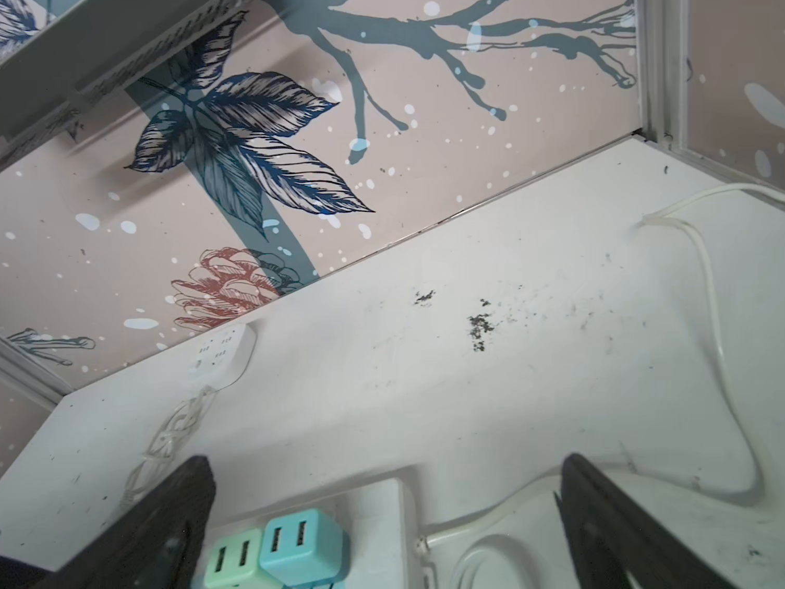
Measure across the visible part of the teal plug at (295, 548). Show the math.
Actual size ≈ 5.4 cm
Edge pixels: (262, 548), (347, 548)
Size in the image = 347 − 262 = 85 px
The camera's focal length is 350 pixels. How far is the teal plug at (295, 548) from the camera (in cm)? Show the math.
Distance = focal length × actual size / size in the image = 350 × 5.4 / 85 = 22.2 cm
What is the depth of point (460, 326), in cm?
38.0
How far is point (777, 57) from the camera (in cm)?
32.8
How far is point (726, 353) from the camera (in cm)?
25.2
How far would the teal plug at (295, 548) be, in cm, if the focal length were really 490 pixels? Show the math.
Distance = focal length × actual size / size in the image = 490 × 5.4 / 85 = 31.1 cm
